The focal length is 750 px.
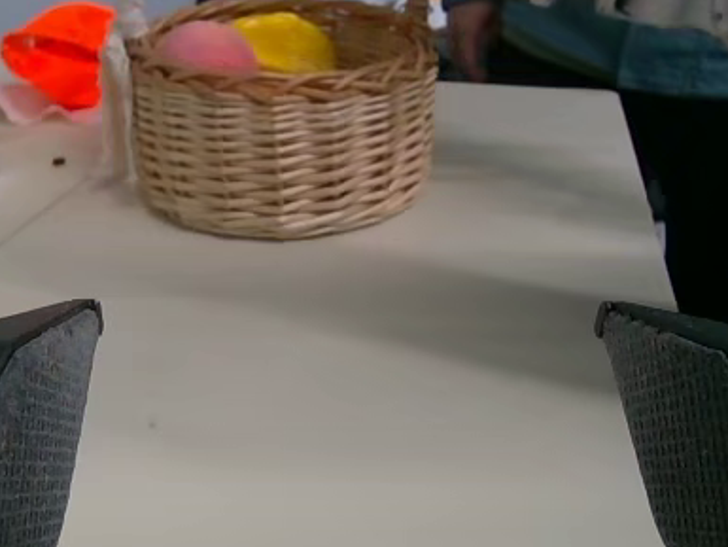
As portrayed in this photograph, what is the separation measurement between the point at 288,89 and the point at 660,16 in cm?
19.8

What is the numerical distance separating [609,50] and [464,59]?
0.491ft

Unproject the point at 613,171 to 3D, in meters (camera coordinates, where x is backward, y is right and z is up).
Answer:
(-0.535, 0.170, 0.070)

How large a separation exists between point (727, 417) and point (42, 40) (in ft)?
2.03

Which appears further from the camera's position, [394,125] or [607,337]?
[394,125]

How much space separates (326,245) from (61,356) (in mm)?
341

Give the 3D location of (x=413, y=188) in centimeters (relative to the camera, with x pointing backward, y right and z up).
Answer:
(-46.4, 2.9, 5.2)

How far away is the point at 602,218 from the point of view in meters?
0.46

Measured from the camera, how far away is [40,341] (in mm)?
78

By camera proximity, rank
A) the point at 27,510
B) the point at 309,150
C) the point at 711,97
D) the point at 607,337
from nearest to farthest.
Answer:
the point at 27,510
the point at 607,337
the point at 309,150
the point at 711,97

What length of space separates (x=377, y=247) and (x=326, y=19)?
0.20m

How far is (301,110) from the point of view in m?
0.40

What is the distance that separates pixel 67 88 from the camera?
0.60m

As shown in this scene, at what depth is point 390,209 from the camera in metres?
0.45

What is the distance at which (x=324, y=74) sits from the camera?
394mm

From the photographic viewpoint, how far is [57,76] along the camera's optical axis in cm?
59.0

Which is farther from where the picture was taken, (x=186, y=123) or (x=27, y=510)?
(x=186, y=123)

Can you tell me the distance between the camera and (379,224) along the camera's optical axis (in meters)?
0.45

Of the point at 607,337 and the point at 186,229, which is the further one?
the point at 186,229

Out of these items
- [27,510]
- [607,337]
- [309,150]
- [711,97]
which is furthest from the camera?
[711,97]

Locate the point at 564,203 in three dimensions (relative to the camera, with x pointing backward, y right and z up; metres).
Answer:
(-0.481, 0.124, 0.044)

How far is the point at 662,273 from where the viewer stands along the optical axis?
403mm
